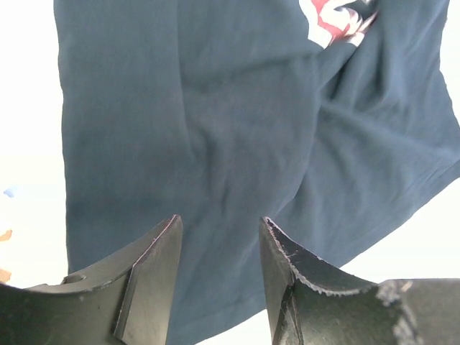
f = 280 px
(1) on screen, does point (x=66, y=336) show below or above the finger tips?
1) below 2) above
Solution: 1
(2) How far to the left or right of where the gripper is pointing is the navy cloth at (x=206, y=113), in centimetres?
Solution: left: 1.3 centimetres
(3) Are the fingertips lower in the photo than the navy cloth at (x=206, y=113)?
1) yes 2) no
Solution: 1
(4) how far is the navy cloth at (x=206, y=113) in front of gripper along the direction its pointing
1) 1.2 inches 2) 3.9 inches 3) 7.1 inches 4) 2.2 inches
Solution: 2
